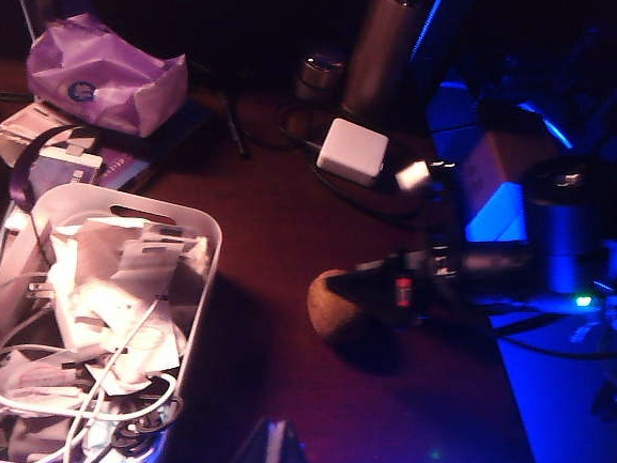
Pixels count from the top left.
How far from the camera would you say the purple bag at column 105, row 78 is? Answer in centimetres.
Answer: Around 51.4 centimetres.
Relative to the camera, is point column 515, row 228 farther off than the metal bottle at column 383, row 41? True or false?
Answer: True.
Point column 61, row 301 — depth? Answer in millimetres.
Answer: Around 386 millimetres.
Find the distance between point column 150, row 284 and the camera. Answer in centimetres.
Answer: Around 39.8 centimetres.
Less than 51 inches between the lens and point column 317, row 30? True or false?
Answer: True.
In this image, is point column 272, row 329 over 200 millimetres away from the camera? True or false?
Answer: True.
